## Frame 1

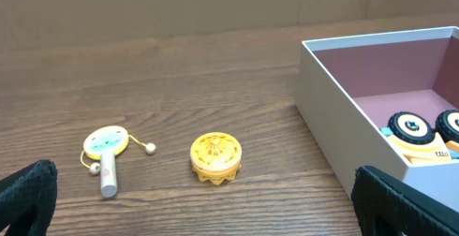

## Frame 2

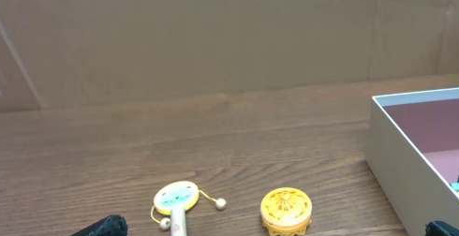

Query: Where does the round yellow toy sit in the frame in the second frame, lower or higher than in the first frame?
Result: Lower.
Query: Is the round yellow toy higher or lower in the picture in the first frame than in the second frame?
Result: Higher.
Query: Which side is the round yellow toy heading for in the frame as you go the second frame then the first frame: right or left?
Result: Left.
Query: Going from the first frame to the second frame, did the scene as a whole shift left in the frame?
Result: No.
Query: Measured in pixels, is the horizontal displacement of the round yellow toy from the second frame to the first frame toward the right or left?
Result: Left.
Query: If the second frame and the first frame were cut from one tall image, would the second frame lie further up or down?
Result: Up.
